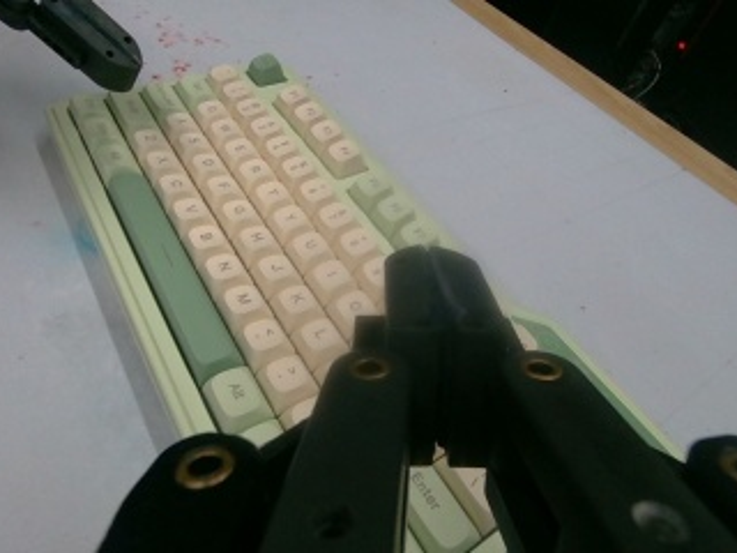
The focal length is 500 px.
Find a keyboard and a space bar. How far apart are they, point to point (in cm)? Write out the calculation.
Keyboard: pixel (249, 213), depth ≈ 22.9 cm
Space bar: pixel (199, 328), depth ≈ 18.9 cm
Offset in the image plane ≈ 4.9 cm
Depth offset = 22.9 − 18.9 = 4.0 cm
Total distance = √(offset in the image plane² + depth offset²) = √(4.9² + 4.0²) = 6.3 cm
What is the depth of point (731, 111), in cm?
157.9
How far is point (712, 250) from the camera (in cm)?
33.4
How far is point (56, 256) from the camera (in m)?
0.230
